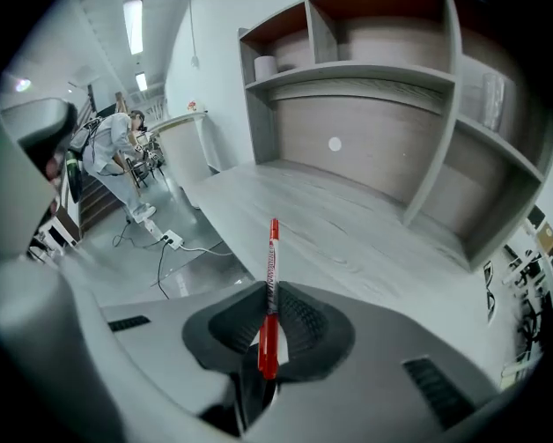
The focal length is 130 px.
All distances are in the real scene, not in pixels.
range the point at (353, 266) to the point at (347, 130): 407 millimeters
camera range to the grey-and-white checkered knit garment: no grey-and-white checkered knit garment in view
the red pen camera distance: 123 millimeters
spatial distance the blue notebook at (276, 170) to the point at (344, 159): not visible
